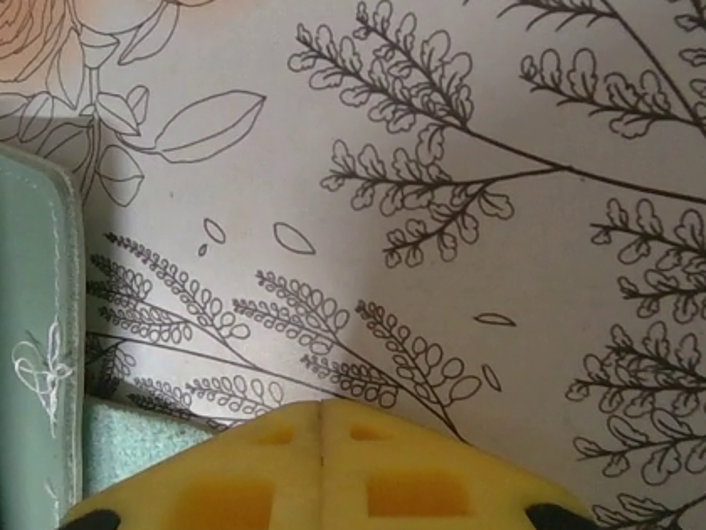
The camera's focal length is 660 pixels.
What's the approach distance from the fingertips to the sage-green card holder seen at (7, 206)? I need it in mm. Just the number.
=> 24
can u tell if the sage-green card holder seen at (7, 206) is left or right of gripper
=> left
